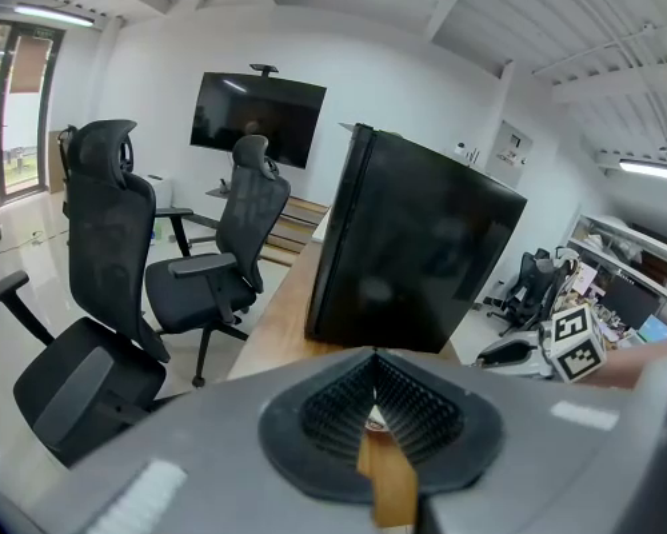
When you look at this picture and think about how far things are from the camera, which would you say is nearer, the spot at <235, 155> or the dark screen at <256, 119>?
The spot at <235, 155>.
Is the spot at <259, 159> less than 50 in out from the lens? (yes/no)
Yes.
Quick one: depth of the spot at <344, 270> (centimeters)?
39.8 cm.
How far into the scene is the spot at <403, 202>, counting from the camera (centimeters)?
32.3 cm.
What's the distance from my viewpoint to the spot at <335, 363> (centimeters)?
9.2 cm.
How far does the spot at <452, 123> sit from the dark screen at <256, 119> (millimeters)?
1805 mm.
